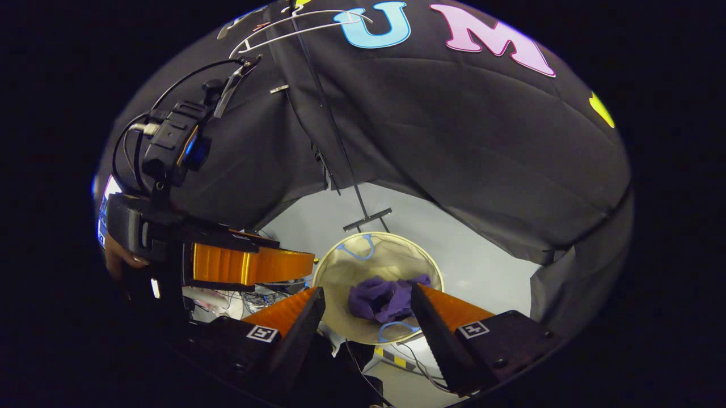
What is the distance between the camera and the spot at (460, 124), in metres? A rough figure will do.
0.51 m.

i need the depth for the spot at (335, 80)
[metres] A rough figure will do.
0.63 m.

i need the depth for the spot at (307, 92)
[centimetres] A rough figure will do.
72 cm.

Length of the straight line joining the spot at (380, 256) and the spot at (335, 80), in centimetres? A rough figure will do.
87 cm.

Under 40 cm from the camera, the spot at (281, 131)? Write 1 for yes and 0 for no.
0

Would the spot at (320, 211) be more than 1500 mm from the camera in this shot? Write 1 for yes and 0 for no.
0

